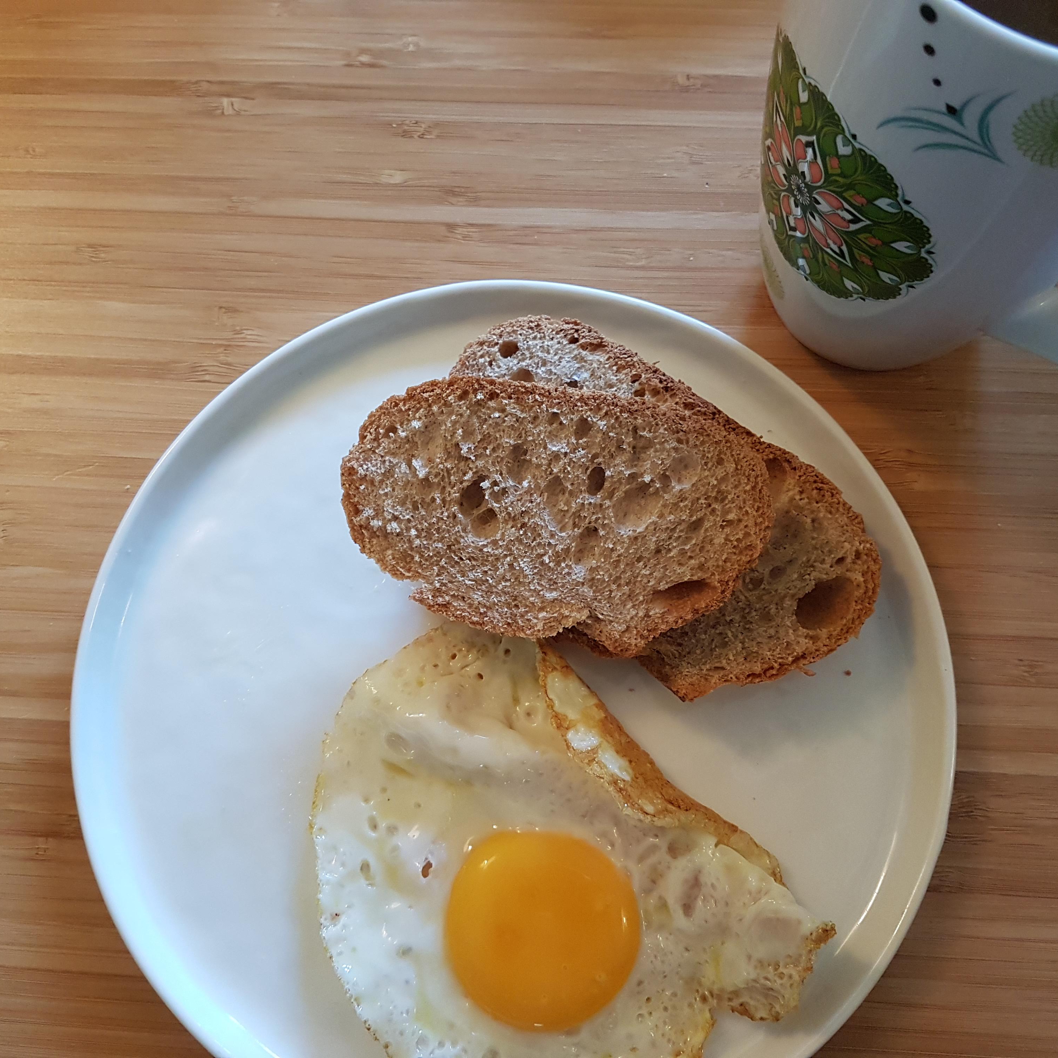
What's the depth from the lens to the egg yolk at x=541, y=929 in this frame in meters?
0.239
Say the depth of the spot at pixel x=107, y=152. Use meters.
0.305
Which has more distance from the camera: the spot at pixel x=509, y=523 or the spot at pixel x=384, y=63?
spot at pixel x=384, y=63
